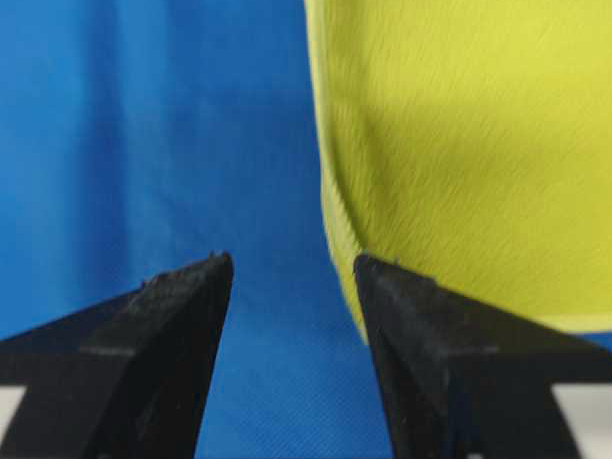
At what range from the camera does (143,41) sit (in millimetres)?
245

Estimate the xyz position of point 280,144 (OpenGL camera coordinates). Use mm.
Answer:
(-9, 31, -236)

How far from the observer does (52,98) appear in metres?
0.24

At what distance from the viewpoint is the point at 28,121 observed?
0.24 meters

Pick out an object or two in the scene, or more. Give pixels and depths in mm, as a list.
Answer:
- towel (464, 143): 221 mm

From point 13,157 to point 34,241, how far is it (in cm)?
3.3

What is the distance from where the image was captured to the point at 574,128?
0.22 m

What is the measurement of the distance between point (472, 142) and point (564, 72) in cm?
4.0

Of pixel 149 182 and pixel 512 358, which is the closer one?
pixel 512 358

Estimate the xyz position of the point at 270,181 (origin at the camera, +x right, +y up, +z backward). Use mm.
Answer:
(-13, 17, -234)

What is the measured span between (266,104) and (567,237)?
0.11m

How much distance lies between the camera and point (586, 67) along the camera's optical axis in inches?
8.74

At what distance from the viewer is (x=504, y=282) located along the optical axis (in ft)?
0.70

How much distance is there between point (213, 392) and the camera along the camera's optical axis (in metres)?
0.22

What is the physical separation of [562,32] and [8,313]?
217 millimetres

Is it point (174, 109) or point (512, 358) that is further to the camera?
point (174, 109)

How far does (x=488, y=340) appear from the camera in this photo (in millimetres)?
88
